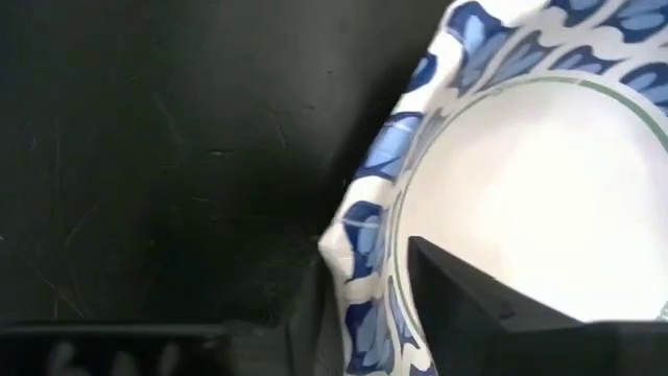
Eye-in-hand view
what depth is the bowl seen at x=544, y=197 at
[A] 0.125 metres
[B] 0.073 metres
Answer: A
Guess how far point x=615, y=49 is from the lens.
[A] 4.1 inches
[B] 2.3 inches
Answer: A
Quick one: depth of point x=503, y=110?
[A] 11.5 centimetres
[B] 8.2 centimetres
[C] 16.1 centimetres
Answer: A
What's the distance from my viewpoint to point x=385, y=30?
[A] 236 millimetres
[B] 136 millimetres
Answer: B
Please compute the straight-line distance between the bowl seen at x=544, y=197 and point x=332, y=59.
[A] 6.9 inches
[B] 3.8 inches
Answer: B
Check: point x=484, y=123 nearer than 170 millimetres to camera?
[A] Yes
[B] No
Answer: A
